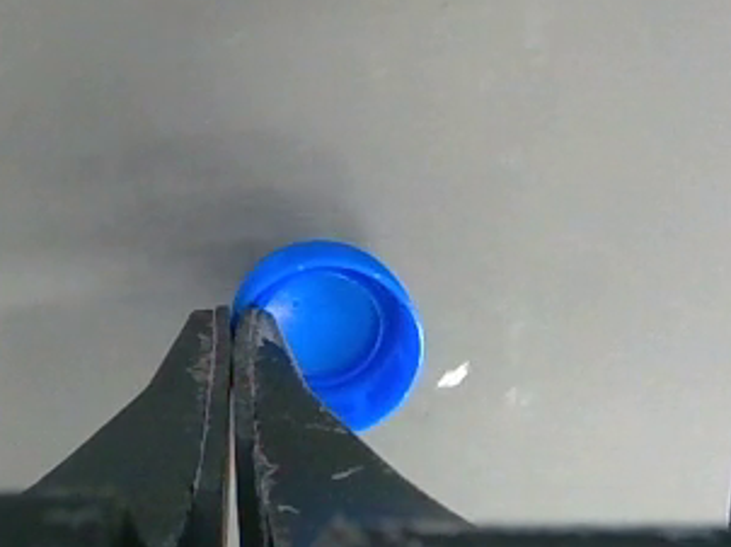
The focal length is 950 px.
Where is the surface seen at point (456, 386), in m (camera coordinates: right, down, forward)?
(0.016, 0.021, 0.181)

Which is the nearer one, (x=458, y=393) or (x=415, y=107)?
(x=415, y=107)

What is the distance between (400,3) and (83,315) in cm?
7.6

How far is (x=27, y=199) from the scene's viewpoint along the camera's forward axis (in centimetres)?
15.4

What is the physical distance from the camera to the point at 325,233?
165 mm

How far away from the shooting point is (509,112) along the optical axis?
161 mm

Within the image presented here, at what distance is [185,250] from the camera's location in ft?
0.531

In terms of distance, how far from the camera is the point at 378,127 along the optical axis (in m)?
0.159

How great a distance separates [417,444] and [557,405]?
0.027 metres

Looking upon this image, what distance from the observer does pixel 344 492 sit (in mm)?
81

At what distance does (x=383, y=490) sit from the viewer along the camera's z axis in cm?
8.2

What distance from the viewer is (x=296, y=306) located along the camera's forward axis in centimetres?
15.2

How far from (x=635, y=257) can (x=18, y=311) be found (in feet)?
0.360

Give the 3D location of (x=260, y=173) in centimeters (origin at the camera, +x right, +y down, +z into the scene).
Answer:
(-1.8, -1.7, 15.9)

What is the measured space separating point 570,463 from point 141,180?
99 mm

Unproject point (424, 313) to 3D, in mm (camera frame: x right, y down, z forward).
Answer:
(10, 7, 174)

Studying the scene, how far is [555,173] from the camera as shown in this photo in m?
0.167

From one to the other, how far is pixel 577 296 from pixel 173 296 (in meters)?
0.072
